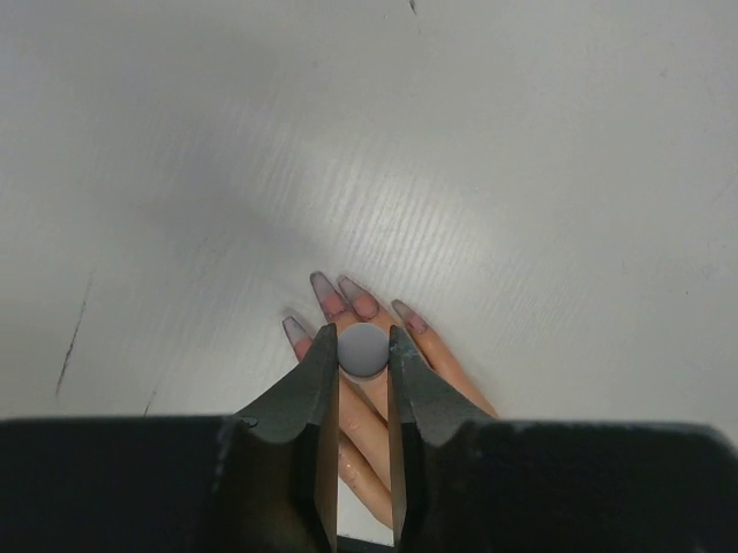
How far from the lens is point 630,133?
229 mm

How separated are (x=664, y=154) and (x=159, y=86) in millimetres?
247

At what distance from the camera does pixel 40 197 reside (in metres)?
0.185

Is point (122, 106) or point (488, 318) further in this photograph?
point (488, 318)

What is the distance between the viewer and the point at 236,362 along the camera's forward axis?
220mm

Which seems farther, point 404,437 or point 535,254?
point 535,254

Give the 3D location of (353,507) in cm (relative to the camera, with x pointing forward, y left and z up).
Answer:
(25.5, 1.0, -12.7)

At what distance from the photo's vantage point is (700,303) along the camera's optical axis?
0.872 feet

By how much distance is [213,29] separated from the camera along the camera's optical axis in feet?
0.597

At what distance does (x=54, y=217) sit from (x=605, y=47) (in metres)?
0.262

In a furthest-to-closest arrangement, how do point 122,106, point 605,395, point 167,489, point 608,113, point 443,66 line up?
point 605,395
point 608,113
point 443,66
point 122,106
point 167,489

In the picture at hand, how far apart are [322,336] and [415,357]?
0.032 m

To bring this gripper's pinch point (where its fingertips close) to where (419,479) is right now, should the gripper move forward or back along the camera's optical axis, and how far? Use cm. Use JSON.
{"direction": "back", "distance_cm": 9.6}

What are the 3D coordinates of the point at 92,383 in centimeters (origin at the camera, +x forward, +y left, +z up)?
(20.9, 13.0, -4.6)

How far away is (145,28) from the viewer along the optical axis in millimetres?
177

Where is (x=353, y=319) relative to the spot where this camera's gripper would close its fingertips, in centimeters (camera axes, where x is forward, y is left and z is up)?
(6.5, 0.7, 0.0)

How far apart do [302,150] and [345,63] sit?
41 millimetres

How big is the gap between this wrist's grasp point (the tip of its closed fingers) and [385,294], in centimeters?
7.8

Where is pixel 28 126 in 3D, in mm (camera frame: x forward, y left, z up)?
(178, 136, 63)

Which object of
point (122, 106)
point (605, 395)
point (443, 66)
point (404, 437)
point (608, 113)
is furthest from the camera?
point (605, 395)

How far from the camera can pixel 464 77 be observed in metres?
0.206

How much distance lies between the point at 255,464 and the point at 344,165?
179 millimetres

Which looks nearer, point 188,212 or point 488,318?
point 188,212

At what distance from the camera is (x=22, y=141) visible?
0.587 ft

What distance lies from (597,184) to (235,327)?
19.6 centimetres

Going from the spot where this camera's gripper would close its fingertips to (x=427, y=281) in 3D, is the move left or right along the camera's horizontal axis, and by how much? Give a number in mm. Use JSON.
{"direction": "right", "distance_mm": 30}

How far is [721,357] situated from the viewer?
27.9 cm
